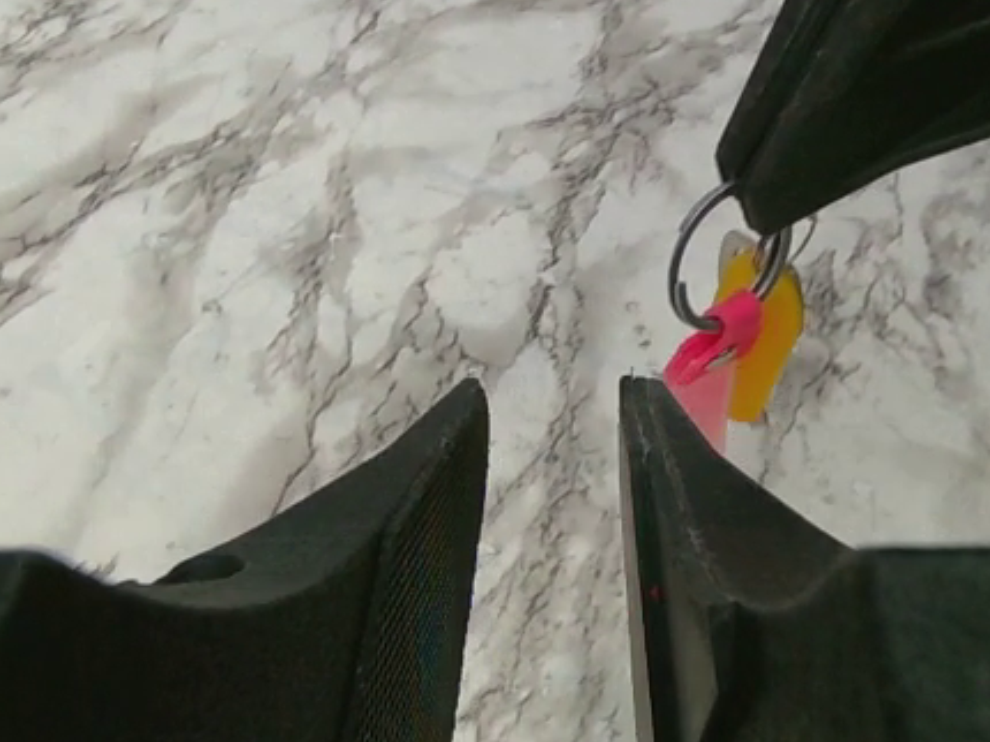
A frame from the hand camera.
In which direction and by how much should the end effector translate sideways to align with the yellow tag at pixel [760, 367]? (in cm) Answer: 4.1cm right.
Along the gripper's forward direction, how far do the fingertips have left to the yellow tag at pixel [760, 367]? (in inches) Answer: 0.9in.
